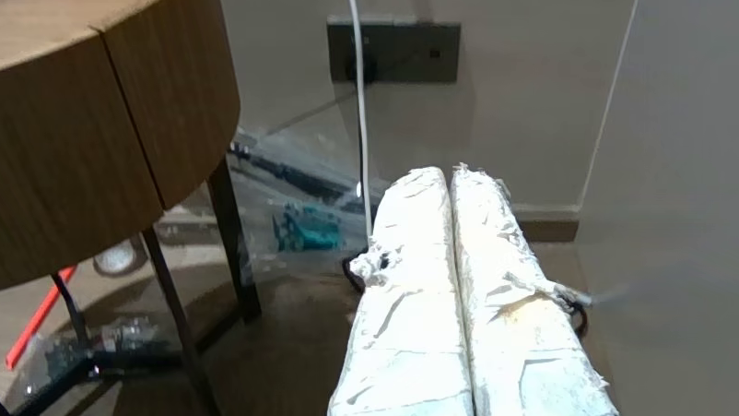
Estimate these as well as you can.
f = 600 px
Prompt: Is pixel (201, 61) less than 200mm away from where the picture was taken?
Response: No

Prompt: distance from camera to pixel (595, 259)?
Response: About 881mm

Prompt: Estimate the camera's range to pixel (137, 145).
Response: About 418mm

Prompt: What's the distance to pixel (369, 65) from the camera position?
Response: About 806mm

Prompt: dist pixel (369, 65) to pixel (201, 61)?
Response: About 380mm

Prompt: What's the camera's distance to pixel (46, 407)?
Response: About 783mm

